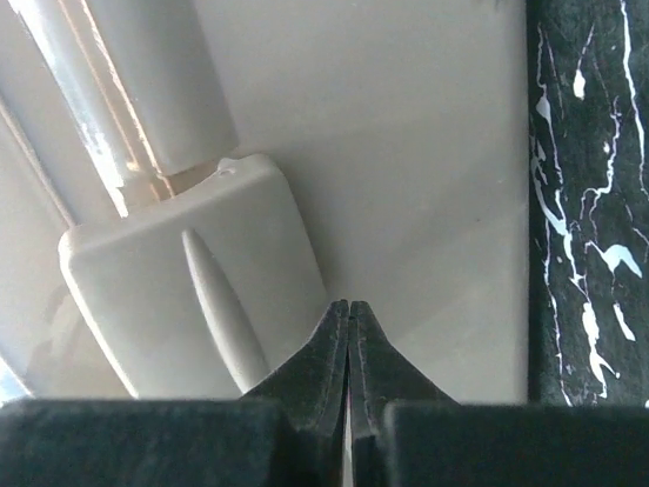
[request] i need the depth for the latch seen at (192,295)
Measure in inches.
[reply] 5.1
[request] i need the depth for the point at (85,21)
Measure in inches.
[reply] 4.5
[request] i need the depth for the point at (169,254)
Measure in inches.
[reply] 4.9
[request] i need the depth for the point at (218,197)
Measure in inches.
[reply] 5.0
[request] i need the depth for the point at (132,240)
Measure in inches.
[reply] 4.8
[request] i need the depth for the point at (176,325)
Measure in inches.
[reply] 5.2
